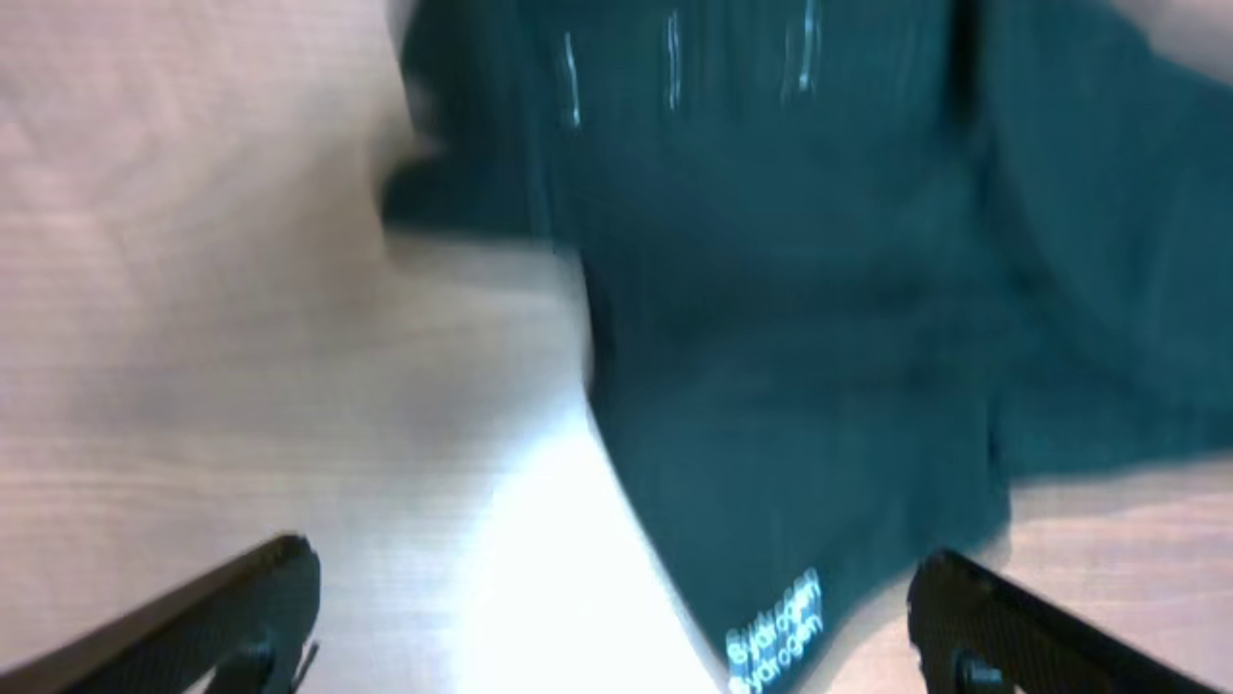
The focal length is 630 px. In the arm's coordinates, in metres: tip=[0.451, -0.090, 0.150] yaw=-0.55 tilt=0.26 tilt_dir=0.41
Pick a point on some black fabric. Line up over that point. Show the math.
Black fabric: pixel (883, 195)
Going straight down, the gripper lands at: (557, 338)
Gap right in the picture ≈ 0.130 m
Gap up in the picture ≈ 0.055 m
Picture right, in the arm's axes = (cos(yaw), sin(yaw)) = (cos(-0.55), sin(-0.55)) = (0.853, -0.523)
Picture up, in the arm's axes = (-sin(yaw), cos(yaw)) = (0.523, 0.853)
Move = gap right × picture right + gap up × picture up = 0.130 × (0.853, -0.523) + 0.055 × (0.523, 0.853) = (0.140, -0.021) m
Target = tip + move = (0.451, -0.090) + (0.140, -0.021) = (0.591, -0.111) m
Distance to move = √(0.140² + (-0.021)²) = 0.142 m
Lined up before the move (within 0.02 m)? 0.142 ≥ 0.02, so no
